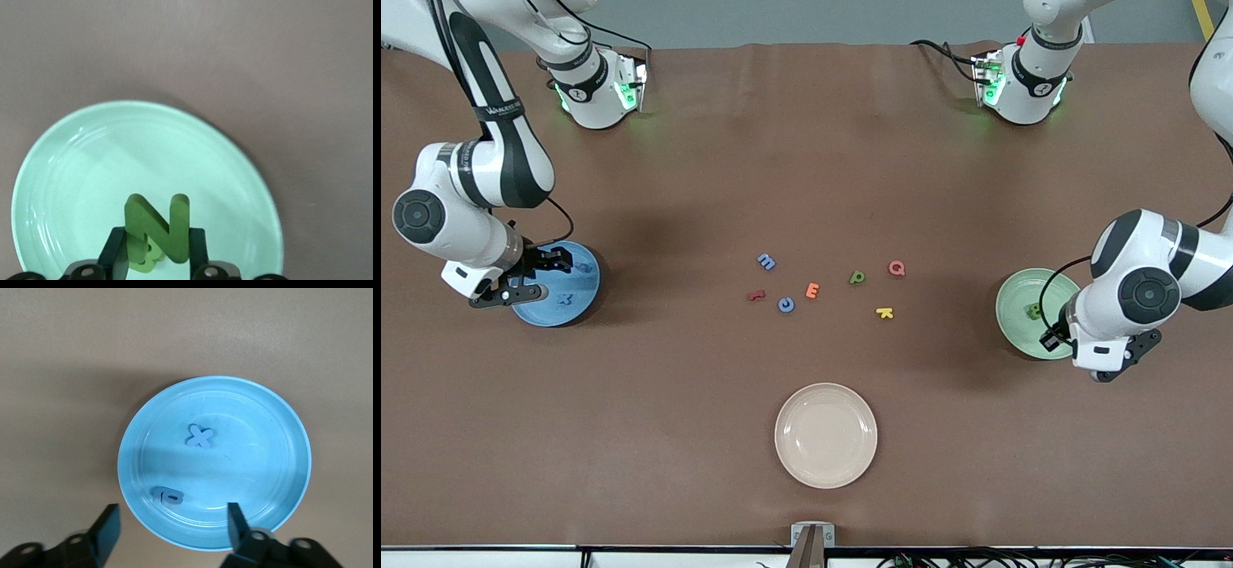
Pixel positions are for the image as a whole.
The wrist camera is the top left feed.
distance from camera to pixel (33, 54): 247 mm.
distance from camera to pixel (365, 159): 217 mm.
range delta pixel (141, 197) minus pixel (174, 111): -46 mm.
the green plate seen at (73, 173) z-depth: 253 mm.
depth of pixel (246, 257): 235 mm.
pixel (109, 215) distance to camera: 257 mm.
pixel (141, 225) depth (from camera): 155 mm.
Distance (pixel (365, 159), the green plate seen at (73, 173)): 209 mm.
